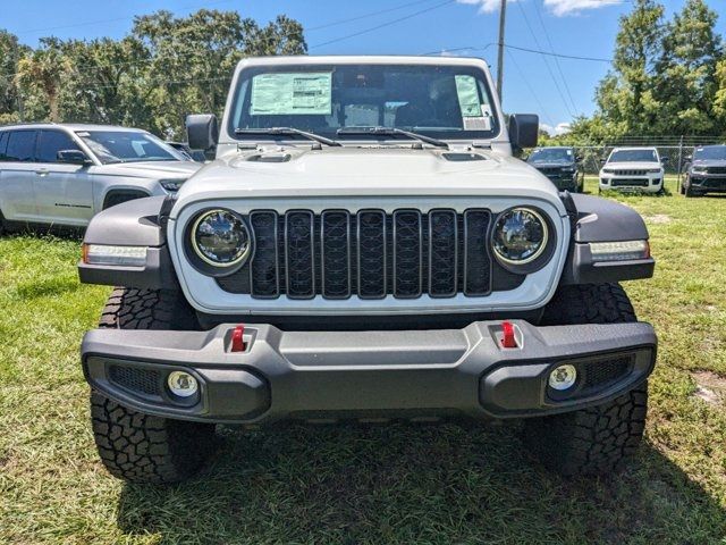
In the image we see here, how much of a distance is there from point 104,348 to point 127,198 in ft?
18.4

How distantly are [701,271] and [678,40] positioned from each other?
127ft

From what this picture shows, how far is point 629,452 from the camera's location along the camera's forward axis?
2.40 meters

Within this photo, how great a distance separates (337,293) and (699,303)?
4.17 metres

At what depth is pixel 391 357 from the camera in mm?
1834

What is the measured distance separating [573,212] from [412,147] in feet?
3.54

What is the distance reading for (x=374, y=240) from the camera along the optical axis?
2.09m

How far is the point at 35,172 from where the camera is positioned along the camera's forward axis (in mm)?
7633

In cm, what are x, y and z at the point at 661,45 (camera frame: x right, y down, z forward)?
(1905, -1443, 3825)

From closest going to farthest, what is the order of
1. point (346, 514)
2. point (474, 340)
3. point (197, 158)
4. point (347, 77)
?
1. point (474, 340)
2. point (346, 514)
3. point (347, 77)
4. point (197, 158)

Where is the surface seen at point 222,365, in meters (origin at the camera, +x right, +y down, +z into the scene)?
(-0.43, 0.28, 1.84)

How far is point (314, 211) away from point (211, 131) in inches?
63.6

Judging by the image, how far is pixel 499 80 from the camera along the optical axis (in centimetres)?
2288

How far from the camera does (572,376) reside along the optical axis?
6.58 ft

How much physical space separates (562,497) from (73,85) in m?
47.5

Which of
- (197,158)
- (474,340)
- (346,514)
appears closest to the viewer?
(474,340)

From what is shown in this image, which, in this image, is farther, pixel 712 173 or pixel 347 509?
pixel 712 173

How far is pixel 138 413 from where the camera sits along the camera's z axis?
2.27m

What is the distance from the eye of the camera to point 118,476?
240cm

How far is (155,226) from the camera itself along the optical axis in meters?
2.19

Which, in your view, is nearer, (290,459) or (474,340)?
(474,340)

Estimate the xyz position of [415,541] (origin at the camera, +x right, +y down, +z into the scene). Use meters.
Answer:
(0.19, 0.98, 2.19)

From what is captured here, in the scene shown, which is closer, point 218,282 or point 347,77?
point 218,282
